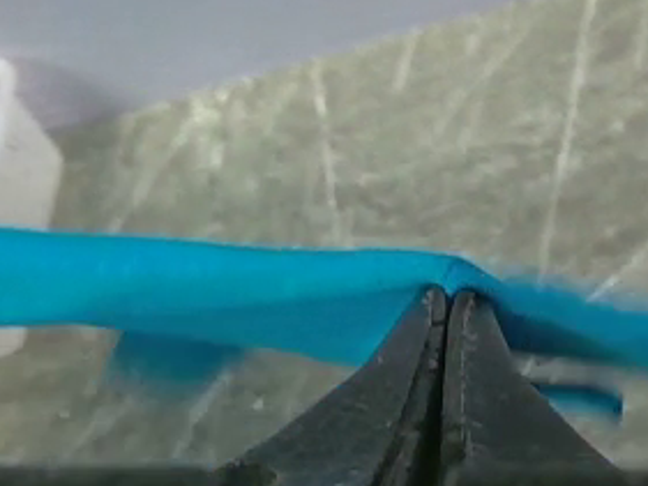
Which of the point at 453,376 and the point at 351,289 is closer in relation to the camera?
the point at 453,376

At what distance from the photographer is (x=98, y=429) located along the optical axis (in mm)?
722

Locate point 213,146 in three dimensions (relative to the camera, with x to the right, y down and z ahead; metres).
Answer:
(-0.090, -0.081, 0.781)

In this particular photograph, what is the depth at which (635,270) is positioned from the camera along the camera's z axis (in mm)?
547

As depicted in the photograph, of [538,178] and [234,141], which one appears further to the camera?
[234,141]

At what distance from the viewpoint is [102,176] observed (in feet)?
2.741

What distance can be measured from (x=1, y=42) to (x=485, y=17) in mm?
397

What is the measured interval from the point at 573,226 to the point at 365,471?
52.9 cm

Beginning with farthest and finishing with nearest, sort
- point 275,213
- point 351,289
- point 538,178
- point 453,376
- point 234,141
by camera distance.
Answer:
1. point 234,141
2. point 275,213
3. point 538,178
4. point 351,289
5. point 453,376

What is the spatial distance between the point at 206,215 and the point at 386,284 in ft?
1.972

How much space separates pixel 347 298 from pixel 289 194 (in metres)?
0.554

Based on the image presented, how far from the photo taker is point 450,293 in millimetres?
141

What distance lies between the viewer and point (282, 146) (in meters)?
0.741

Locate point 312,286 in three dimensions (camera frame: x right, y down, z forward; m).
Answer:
(-0.002, 0.008, 0.169)

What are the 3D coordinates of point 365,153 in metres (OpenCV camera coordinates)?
(0.033, -0.069, 0.695)

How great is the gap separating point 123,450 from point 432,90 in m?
0.349

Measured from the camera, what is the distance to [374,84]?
717 millimetres

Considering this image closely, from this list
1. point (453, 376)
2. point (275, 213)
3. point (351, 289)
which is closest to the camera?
point (453, 376)

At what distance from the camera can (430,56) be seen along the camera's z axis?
0.700 metres

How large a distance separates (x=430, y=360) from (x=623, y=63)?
555 millimetres

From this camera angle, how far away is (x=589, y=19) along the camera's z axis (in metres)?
0.637

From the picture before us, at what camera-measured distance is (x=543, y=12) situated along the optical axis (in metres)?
0.661

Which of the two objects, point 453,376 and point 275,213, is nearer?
point 453,376
